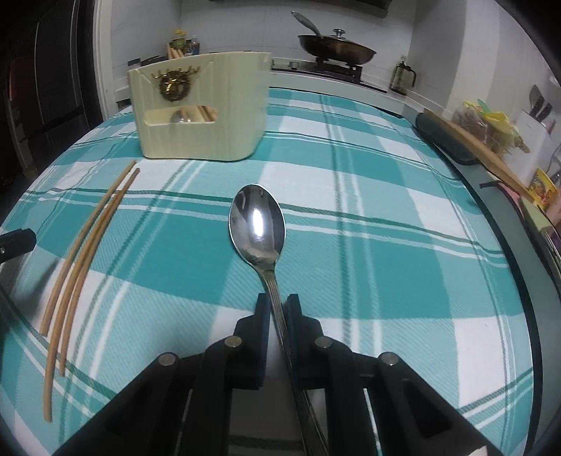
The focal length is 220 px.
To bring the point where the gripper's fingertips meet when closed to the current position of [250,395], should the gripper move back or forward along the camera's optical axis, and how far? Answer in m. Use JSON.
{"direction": "back", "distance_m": 0.038}

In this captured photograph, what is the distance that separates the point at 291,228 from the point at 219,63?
0.167 meters

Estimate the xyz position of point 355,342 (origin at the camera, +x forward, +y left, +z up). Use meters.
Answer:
(0.114, -0.047, -0.060)

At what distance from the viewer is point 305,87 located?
50.5cm

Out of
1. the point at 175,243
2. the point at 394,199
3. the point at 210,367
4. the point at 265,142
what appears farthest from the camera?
the point at 265,142

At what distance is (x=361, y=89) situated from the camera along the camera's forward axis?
0.483 meters

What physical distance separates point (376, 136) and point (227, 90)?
0.294 m

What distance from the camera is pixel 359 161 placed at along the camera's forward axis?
0.841 feet

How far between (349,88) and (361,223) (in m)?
0.550

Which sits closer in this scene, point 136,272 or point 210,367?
point 210,367

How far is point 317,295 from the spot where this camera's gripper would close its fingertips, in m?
0.025

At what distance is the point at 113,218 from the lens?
0.529 ft

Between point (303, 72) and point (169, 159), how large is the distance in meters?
0.604

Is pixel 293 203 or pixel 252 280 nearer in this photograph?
pixel 252 280

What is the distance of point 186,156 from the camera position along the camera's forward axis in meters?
0.225

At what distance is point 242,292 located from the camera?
131mm

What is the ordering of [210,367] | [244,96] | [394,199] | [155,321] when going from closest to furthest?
[210,367], [155,321], [244,96], [394,199]

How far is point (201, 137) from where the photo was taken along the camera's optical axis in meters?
0.204

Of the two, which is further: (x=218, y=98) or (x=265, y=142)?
(x=265, y=142)

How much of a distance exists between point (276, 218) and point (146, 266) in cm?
10.2

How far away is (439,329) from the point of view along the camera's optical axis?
11.6 centimetres

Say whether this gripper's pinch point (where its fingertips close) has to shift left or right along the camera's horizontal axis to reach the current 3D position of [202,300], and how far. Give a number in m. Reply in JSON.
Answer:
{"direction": "left", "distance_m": 0.047}

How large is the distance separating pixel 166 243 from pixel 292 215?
0.341 ft

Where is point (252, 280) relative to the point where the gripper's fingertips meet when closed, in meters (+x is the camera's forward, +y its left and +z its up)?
(0.008, 0.016, 0.012)

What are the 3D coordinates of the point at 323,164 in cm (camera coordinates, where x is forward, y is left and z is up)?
(23.9, -5.5, 9.2)

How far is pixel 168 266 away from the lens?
13.6 centimetres

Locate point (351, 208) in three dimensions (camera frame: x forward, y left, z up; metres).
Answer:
(0.192, -0.069, 0.032)
